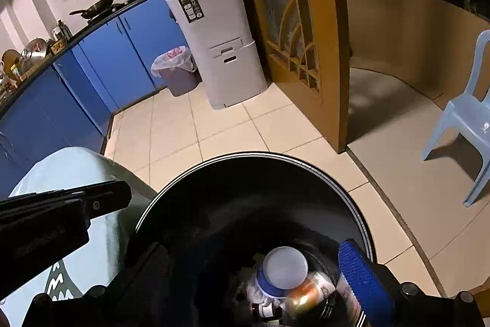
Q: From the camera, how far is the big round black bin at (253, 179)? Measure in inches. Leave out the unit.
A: 9.3
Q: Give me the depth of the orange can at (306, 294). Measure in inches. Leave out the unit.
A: 12.1
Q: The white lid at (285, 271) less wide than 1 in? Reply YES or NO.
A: NO.
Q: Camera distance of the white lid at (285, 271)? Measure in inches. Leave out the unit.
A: 12.7
